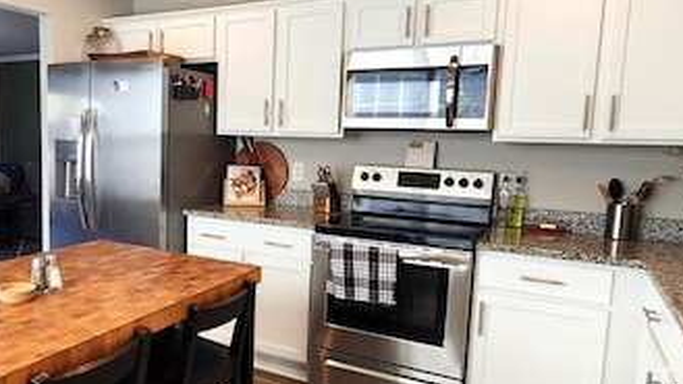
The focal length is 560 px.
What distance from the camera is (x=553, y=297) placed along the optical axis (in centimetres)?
261

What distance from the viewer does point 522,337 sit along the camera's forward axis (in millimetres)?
2672

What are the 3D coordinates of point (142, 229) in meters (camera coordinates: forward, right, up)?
(3.20, -1.21, -0.23)

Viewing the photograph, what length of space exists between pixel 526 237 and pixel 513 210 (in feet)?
1.05

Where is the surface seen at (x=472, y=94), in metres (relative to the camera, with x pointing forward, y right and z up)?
(2.97, 0.61, 0.48)

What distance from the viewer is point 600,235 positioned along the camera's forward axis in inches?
121

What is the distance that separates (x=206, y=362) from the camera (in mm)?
1844

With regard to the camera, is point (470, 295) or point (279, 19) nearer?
point (470, 295)

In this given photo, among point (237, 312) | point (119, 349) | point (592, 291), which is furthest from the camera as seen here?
point (592, 291)

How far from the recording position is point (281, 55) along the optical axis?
10.8 ft

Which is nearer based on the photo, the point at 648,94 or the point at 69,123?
the point at 648,94

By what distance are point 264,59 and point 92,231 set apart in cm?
152

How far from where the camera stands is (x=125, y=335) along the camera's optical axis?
4.56 ft

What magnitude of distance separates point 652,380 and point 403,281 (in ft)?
3.32

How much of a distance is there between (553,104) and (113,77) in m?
2.36

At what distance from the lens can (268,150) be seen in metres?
3.73

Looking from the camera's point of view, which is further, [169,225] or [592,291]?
[169,225]

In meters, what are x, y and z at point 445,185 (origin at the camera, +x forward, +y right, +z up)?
(3.21, 0.53, 0.03)

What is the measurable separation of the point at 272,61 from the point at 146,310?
214 cm

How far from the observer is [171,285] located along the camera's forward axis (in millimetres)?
1759

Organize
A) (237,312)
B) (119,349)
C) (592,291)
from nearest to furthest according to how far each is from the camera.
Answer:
(119,349) → (237,312) → (592,291)

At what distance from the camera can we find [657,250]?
2.75m

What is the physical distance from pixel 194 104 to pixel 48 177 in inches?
43.8
